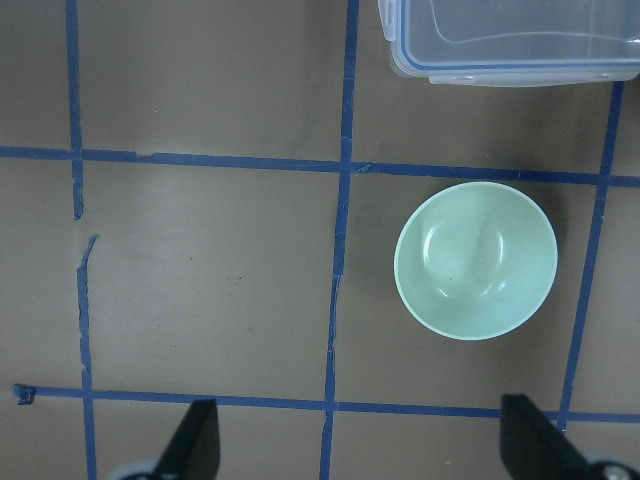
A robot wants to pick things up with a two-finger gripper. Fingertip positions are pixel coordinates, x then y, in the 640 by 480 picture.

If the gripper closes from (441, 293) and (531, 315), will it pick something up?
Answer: No

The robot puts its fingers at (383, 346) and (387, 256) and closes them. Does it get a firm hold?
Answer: No

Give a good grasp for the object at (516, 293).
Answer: [[481, 235], [524, 185]]

